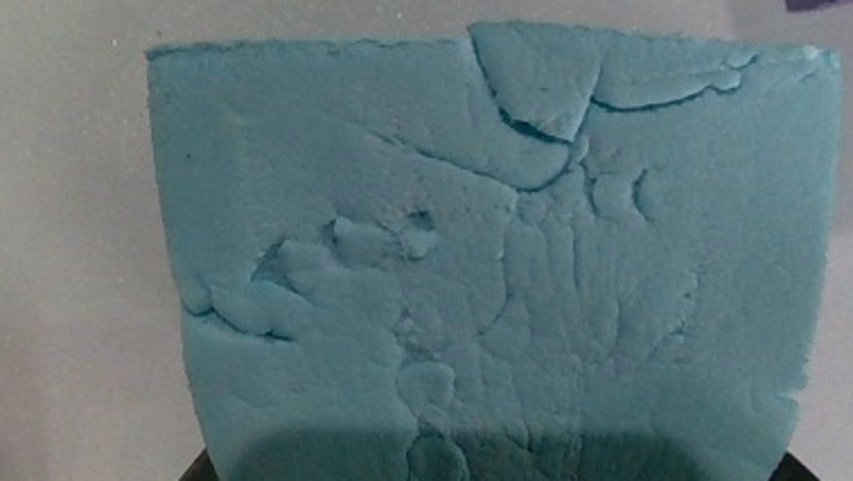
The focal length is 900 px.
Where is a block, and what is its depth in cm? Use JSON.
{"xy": [497, 369], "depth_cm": 7.4}
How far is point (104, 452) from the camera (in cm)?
13.7
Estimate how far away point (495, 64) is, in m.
0.07
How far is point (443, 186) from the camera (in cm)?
7.2
